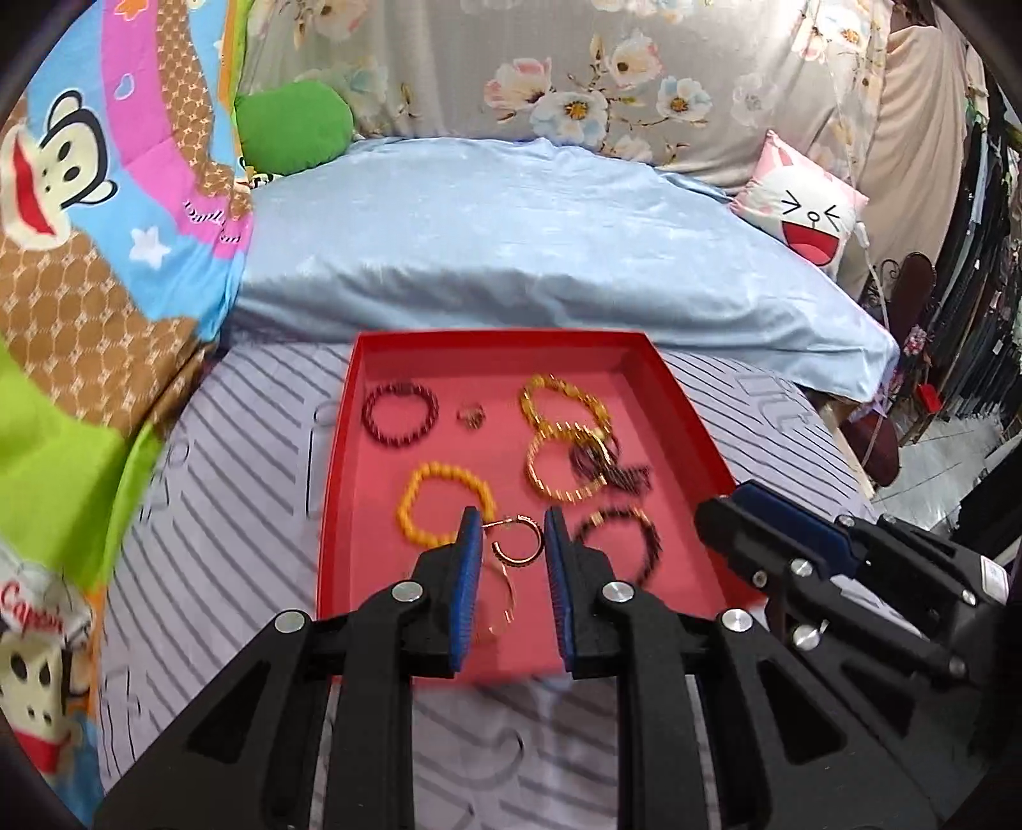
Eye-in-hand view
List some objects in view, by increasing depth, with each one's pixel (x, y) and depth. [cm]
yellow beaded bracelet: [425, 540], 22.2 cm
black beaded bracelet: [653, 548], 23.2 cm
gold bracelet: [575, 433], 29.3 cm
gold ring: [472, 416], 29.9 cm
dark red beaded bracelet: [405, 387], 30.6 cm
gold bracelet: [599, 411], 31.1 cm
red tray: [477, 378], 32.7 cm
light blue blanket: [438, 233], 45.5 cm
green pillow: [296, 126], 63.8 cm
white cartoon face pillow: [789, 197], 76.6 cm

